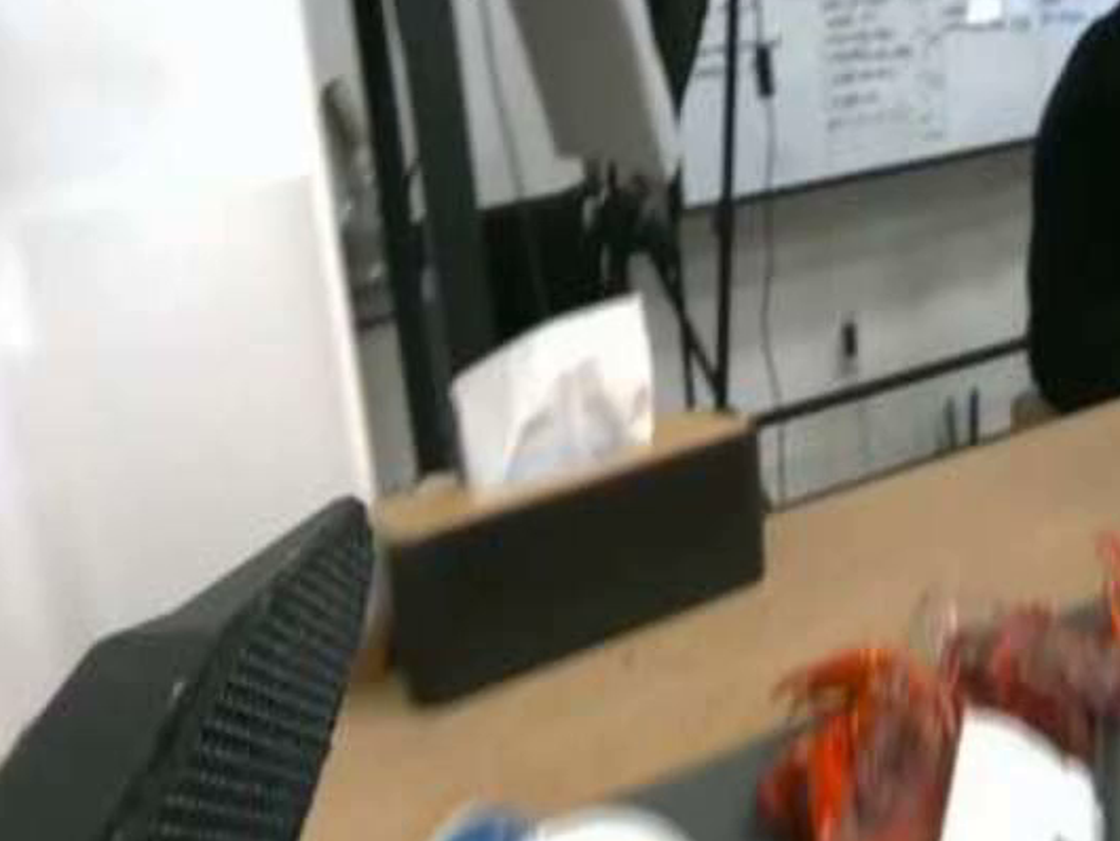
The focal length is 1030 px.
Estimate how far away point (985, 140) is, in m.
2.935
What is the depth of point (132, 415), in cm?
55.9
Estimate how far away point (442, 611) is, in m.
0.558
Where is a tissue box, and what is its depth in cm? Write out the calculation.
Pixel: (512, 577)
Edge pixels: (389, 607), (761, 499)
Size in pixels = √((761 − 389)² + (607 − 499)²) = 387 px
Real size ≈ 22.3 cm
Depth = focal length × real size / size in pixels = 1030 × 22.3 / 387 = 59.4 cm
